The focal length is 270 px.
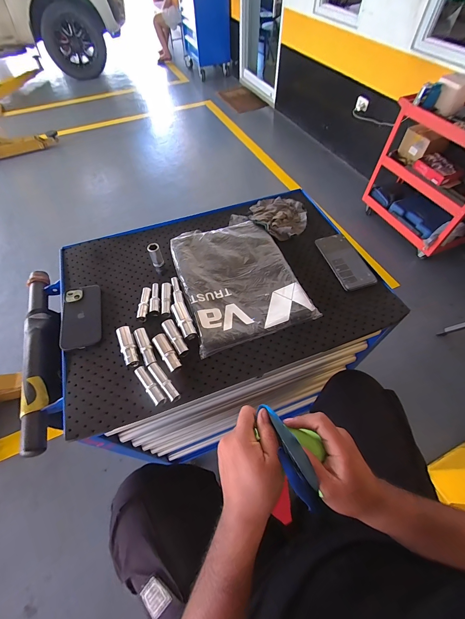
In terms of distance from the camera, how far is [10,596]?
1.034 metres

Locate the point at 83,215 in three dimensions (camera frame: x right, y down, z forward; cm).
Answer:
(-130.3, -82.4, 234.9)

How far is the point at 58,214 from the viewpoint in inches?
95.06

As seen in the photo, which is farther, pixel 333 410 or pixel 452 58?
pixel 452 58

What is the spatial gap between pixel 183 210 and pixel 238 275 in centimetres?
196.5

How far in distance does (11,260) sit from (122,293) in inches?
83.26

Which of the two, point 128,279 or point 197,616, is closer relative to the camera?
point 197,616

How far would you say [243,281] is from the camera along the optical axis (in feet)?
1.953

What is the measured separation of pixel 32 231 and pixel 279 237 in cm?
248.8

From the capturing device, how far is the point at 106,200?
7.817 ft

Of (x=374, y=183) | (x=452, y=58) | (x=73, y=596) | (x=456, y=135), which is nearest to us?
(x=73, y=596)

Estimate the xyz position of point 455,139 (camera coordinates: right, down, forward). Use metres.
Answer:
(1.214, -0.929, 1.467)

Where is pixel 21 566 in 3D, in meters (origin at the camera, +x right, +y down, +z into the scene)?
(-0.845, 1.034, 1.080)

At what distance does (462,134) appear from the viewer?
4.639ft

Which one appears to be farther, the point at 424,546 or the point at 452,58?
the point at 452,58

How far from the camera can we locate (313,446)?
32.8 cm

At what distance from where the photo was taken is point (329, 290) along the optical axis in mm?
589

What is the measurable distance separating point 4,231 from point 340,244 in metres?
2.708

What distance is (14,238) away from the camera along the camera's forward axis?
2212mm

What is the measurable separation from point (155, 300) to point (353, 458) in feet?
1.434

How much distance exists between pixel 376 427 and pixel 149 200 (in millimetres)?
2266

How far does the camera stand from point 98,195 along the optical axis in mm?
2440

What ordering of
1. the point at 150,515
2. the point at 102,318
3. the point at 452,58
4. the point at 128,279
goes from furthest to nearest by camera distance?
the point at 452,58, the point at 128,279, the point at 102,318, the point at 150,515
